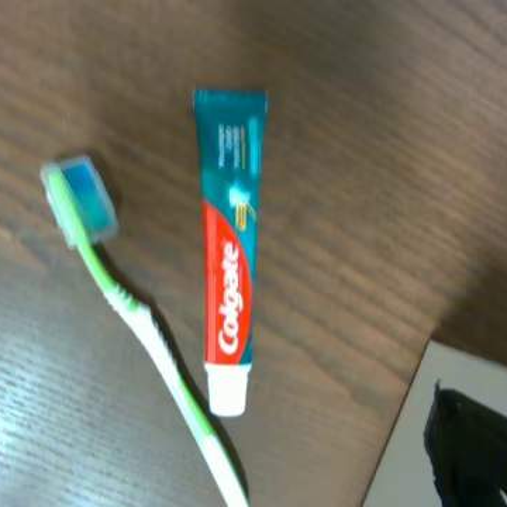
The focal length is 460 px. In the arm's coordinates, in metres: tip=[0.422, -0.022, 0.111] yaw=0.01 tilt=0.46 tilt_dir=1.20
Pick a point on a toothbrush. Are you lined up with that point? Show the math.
Toothbrush: pixel (75, 189)
Spot straight below the gripper: (152, 321)
Offset right in the picture ≈ -0.033 m
Offset up in the picture ≈ 0.057 m
Picture right, in the arm's axes = (cos(yaw), sin(yaw)) = (cos(0.01), sin(0.01)) = (1.000, 0.010)
Picture up, in the arm's axes = (-sin(yaw), cos(yaw)) = (-0.010, 1.000)
Move = offset right * picture right + offset up * picture up = -0.033 * (1.000, 0.010) + 0.057 * (-0.010, 1.000) = (-0.034, 0.057) m
Target = tip + move = (0.422, -0.022) + (-0.034, 0.057) = (0.388, 0.035) m
Length of the move = sqrt((-0.034)^2 + 0.057^2) = 0.066 m
Lined up (within 0.02 m)? 0.066 >= 0.02, so no
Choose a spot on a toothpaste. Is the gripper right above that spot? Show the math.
Toothpaste: pixel (231, 111)
Spot straight below the gripper: (152, 321)
Offset right in the picture ≈ 0.036 m
Offset up in the picture ≈ 0.095 m
Picture right, in the arm's axes = (cos(yaw), sin(yaw)) = (cos(0.01), sin(0.01)) = (1.000, 0.010)
Picture up, in the arm's axes = (-sin(yaw), cos(yaw)) = (-0.010, 1.000)
Move = offset right * picture right + offset up * picture up = 0.036 * (1.000, 0.010) + 0.095 * (-0.010, 1.000) = (0.035, 0.095) m
Target = tip + move = (0.422, -0.022) + (0.035, 0.095) = (0.457, 0.073) m
Length of the move = sqrt(0.035^2 + 0.095^2) = 0.101 m
Lined up (within 0.02 m)? 0.101 >= 0.02, so no
